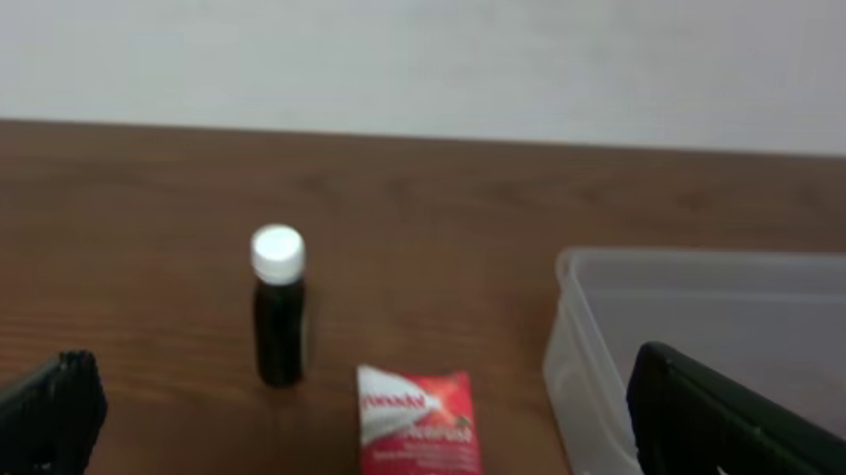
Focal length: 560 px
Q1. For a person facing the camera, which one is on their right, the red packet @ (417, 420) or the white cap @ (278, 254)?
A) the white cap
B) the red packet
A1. A)

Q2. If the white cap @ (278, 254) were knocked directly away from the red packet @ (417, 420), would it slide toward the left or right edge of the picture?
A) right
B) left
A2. B)

